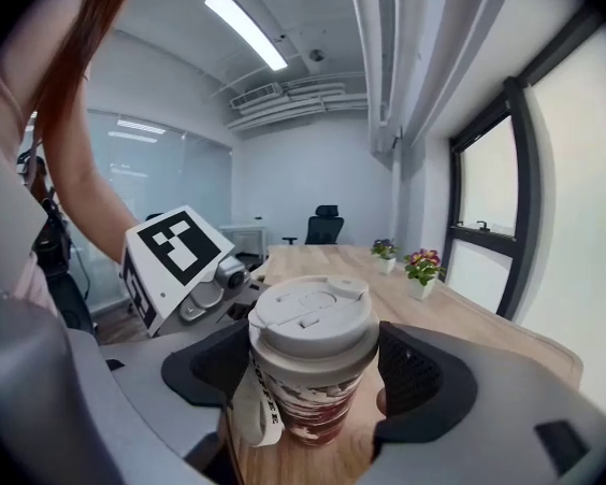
**What is the distance between the camera and point 233,268? (in cm) A rough figure will do.**
14

**What is the distance between the camera and point 336,183? (in cm) A rough figure will do.**
261

**What is the distance between the camera and point 327,153? (in cm) A rough figure will do.**
260

